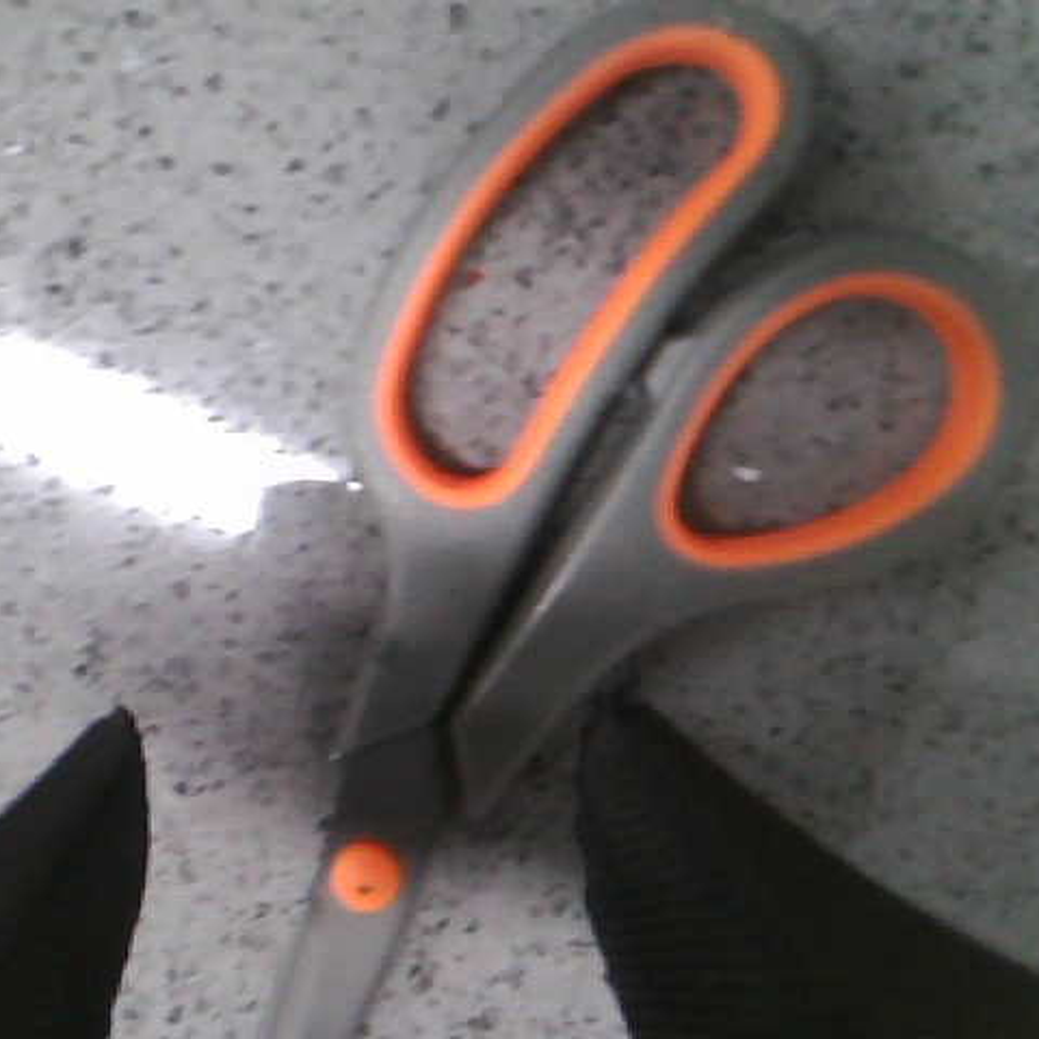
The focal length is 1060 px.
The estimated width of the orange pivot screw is 1.1 centimeters.
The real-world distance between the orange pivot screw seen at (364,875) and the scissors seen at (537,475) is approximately 6.0 centimeters.
